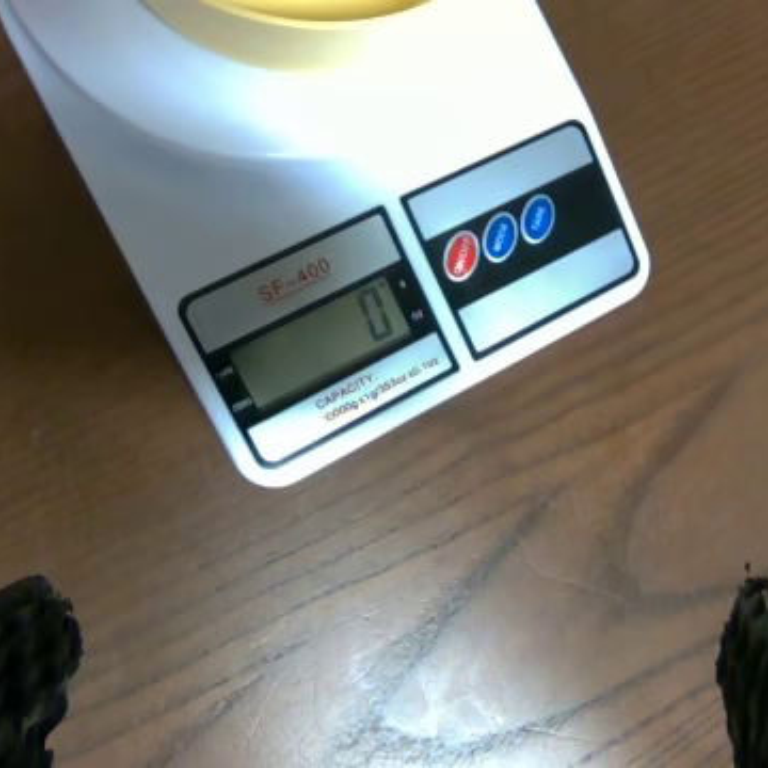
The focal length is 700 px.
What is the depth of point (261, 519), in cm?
21.6
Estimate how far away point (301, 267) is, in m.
0.202
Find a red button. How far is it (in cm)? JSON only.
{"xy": [461, 248], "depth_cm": 21.6}
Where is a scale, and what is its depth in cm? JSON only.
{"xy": [368, 212], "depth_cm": 20.7}
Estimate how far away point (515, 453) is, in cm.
23.6
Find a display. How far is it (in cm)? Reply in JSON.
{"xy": [325, 342], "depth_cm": 20.6}
